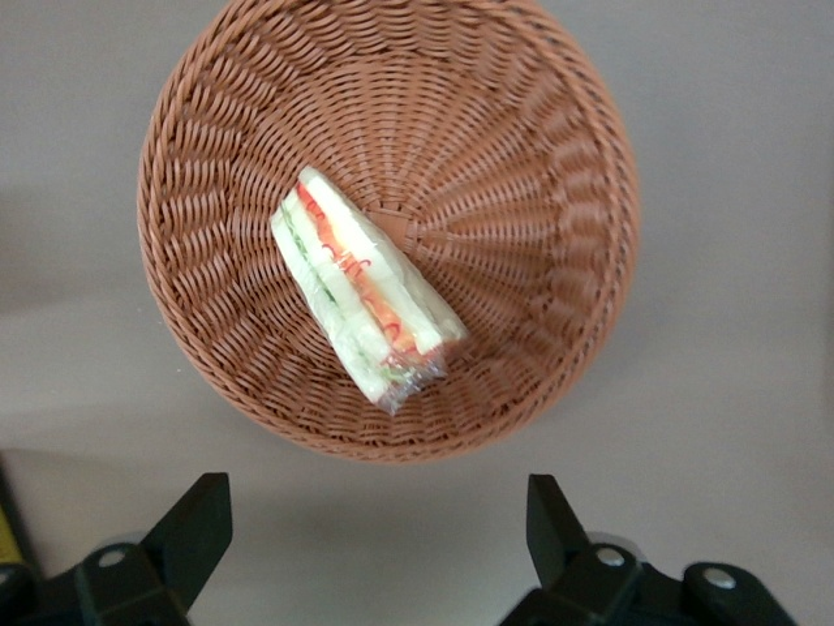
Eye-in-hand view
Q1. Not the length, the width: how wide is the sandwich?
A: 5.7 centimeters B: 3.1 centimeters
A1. A: 5.7 centimeters

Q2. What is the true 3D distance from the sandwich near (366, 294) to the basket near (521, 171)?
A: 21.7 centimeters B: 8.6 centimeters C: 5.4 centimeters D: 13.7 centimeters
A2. D: 13.7 centimeters

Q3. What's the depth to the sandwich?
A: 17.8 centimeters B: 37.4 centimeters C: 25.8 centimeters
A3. C: 25.8 centimeters

